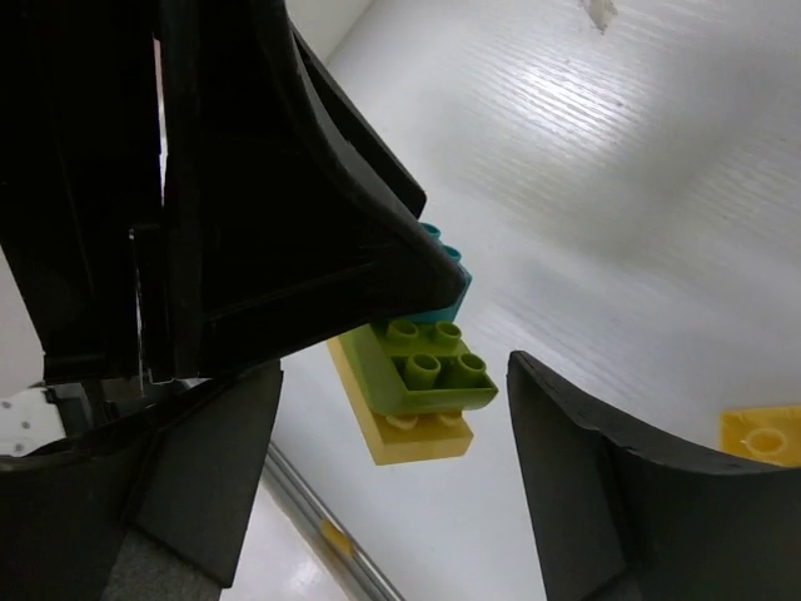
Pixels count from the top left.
the long lime-green studded plastic brick located at x=413, y=368 offset from gripper (L/R) (cm; use signs: + is right)	0.6
depth at the long lime-green studded plastic brick located at x=413, y=368 (cm)	13.6
